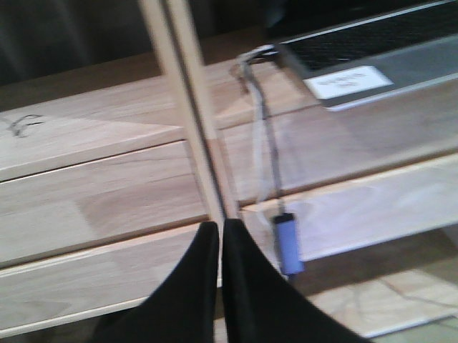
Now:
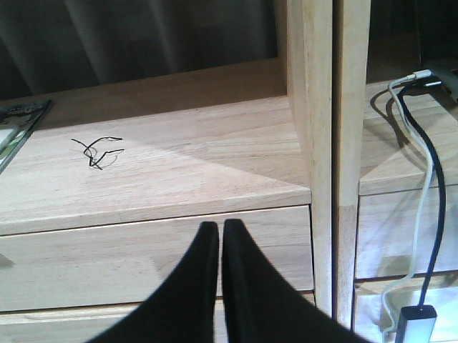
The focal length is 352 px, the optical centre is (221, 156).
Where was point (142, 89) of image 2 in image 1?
[59, 80]
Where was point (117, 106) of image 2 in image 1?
[37, 94]
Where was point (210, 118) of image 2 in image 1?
[115, 93]
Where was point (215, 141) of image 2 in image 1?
[118, 108]
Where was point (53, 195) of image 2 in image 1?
out of view
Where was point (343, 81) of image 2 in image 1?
[181, 44]
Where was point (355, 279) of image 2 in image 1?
[237, 201]
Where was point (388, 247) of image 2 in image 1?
[251, 170]
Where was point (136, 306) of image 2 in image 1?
[68, 248]
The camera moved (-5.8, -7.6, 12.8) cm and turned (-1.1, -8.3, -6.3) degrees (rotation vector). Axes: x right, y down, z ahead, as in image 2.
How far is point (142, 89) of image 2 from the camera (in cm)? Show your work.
In image 1: (59, 80)
Lens distortion: small
With the camera's turn undone = (59, 80) rotated by (1.1, 8.3, 6.3) degrees = (126, 63)
Parallax in y = 63 - 89 = -26 px
Pixels from centre = 63 - 156 = -93 px
Depth = (focal length * move down - pixels from centre * move ahead) / parallax = (352 * (-7.6) - (-93) * 12.8) / (-26) = (-2675.2 - (-1190.4)) / (-26) = -1484.8 / (-26) = 57.1 cm
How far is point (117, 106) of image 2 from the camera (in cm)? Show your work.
In image 1: (37, 94)
Lens distortion: small
With the camera's turn undone = (37, 94) rotated by (1.1, 8.3, 6.3) degrees = (105, 75)
Parallax in y = 75 - 106 = -31 px
Pixels from centre = 75 - 156 = -81 px
Depth = (focal length * move down - pixels from centre * move ahead) / parallax = (352 * (-7.6) - (-81) * 12.8) / (-31) = (-2675.2 - (-1036.8)) / (-31) = -1638.4 / (-31) = 52.9 cm
